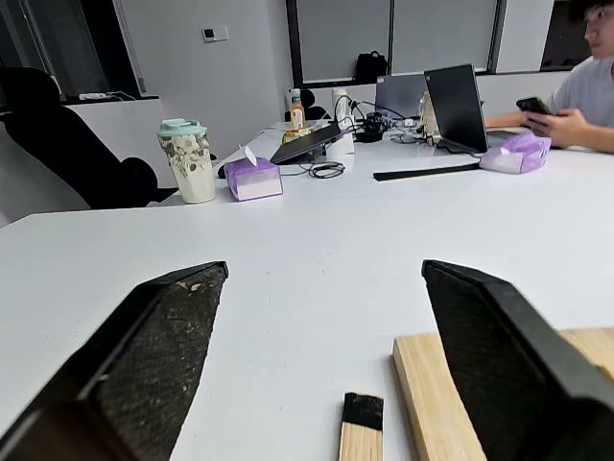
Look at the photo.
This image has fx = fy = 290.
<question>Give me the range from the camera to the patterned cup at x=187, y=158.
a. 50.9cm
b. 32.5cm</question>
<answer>a</answer>
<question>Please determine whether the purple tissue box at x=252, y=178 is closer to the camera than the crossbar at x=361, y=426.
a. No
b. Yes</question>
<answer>a</answer>
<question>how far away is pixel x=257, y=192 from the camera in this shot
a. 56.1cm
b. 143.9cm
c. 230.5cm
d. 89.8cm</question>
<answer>a</answer>
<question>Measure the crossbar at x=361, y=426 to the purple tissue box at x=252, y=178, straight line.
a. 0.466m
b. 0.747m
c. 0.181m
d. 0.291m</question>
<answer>a</answer>
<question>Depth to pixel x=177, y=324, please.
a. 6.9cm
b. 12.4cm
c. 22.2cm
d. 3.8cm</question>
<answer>a</answer>
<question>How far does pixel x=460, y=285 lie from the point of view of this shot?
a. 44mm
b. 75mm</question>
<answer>b</answer>
